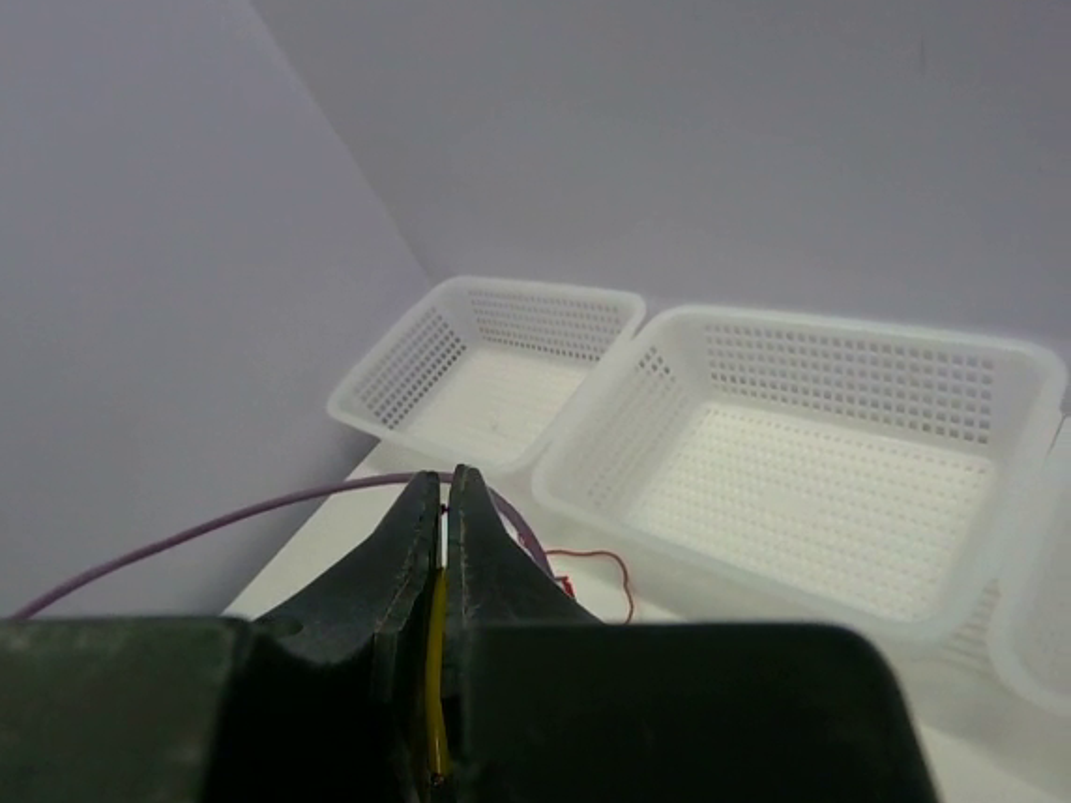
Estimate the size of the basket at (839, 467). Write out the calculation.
Real span ≈ 34.8 cm
Edge pixels: (575, 412), (1022, 505)
Span in pixels = √((1022 - 575)² + (505 - 412)²) = 457 px
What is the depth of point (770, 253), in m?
0.63
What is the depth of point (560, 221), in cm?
78.1
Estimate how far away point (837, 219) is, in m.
0.57
